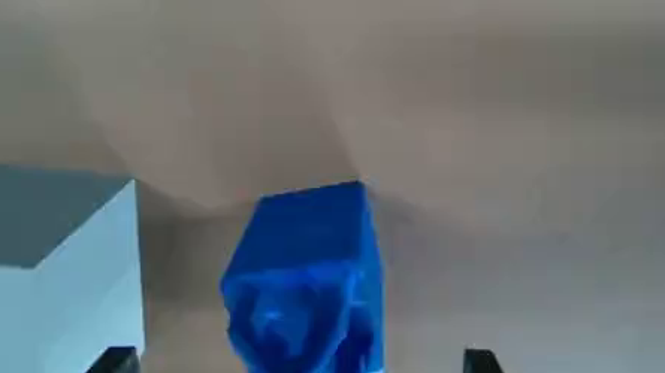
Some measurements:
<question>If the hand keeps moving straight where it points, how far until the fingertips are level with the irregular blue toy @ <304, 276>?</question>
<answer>1.1 in</answer>
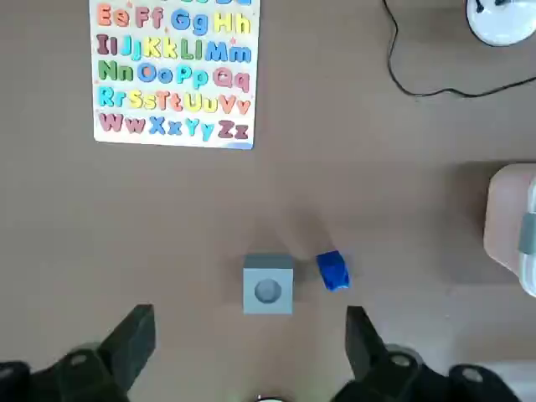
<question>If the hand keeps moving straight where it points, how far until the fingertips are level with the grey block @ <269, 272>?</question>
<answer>16.5 in</answer>
